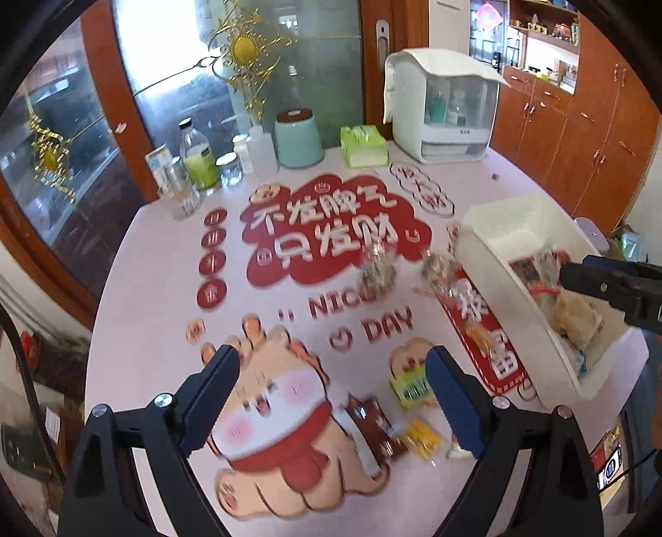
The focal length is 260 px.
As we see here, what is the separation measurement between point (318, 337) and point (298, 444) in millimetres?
135

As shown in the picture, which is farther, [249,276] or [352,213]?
[352,213]

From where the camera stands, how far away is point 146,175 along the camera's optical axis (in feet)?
1.662

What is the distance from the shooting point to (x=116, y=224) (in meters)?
1.233

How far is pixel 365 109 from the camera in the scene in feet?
1.922

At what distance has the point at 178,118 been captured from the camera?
454mm

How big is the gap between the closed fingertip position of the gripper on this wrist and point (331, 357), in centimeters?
17.5

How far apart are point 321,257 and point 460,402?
1.088ft

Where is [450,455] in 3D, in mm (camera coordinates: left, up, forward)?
(-134, -195, 209)

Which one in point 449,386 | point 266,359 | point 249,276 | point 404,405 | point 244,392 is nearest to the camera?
point 449,386

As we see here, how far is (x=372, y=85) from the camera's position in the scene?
0.518 metres

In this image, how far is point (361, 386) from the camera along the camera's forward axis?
0.892 feet

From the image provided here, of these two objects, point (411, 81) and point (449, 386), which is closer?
point (449, 386)

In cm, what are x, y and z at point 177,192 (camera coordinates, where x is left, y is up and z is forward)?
(36.2, 21.0, 50.4)

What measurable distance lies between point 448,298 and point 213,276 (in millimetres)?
363

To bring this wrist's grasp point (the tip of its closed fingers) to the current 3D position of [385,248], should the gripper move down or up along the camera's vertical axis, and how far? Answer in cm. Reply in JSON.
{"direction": "up", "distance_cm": 8.1}

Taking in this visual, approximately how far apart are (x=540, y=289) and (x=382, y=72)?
0.610 meters

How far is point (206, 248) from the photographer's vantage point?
0.428 metres

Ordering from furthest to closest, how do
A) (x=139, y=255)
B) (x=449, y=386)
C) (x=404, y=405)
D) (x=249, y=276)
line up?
(x=139, y=255)
(x=249, y=276)
(x=404, y=405)
(x=449, y=386)

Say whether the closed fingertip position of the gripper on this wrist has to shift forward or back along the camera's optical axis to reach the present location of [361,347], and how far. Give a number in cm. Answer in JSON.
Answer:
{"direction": "forward", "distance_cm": 17.1}

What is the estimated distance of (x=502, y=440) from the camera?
4.9cm

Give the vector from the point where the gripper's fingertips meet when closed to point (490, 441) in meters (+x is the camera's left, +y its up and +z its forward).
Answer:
(-0.047, -0.012, -0.079)

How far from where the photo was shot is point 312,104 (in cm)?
54.8

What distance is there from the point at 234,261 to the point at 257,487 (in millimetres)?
336

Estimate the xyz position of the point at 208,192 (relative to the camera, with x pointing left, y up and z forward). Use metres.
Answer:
(0.291, 0.212, 0.537)

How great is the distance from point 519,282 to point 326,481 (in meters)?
0.309

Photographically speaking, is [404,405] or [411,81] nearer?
[404,405]
